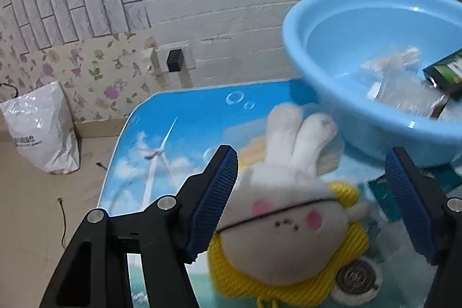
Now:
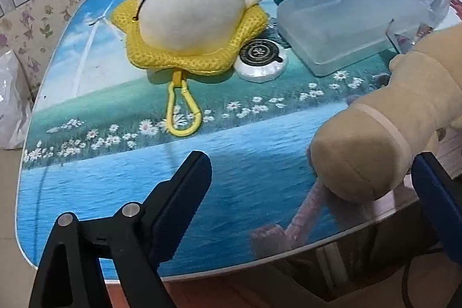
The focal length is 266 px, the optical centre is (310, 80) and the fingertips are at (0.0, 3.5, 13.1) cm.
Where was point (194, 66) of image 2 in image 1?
[290, 299]
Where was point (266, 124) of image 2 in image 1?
out of view
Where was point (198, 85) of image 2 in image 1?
out of view
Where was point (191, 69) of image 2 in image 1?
[285, 301]
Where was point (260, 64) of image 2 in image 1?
[356, 293]
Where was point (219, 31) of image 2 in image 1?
[317, 264]
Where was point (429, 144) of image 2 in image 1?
out of view
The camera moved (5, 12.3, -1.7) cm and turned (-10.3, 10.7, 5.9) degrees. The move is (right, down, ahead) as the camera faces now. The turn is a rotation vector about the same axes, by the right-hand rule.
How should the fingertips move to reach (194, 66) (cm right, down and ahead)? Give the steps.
Match in image 1: (290, 299)
Lens distortion: too large to triangulate
Estimated depth ≈ 15.8 cm
Right of the camera ≈ -7.4 cm
Down from the camera ≈ -0.9 cm
Offset = (right, down, depth) − fingertips = (-7.4, -0.9, 15.8) − (0.0, 3.5, 13.1) = (-7.4, -4.4, 2.7) cm
Between the fingers? no
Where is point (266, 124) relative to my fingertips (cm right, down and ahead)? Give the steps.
Match in image 1: out of view, so can't triangulate
Estimated depth ≈ 15.5 cm
Right of the camera = (x − centre x) × depth / focal length = (266 − 310) × 15.5 / 266 = -2.6 cm
Down from the camera = (y − centre y) × depth / focal length = (124 − 80) × 15.5 / 266 = 2.6 cm
Offset = (right, down, depth) − fingertips = (-2.6, 2.6, 15.5) − (0.0, 3.5, 13.1) = (-2.6, -0.9, 2.4) cm
Between the fingers? no
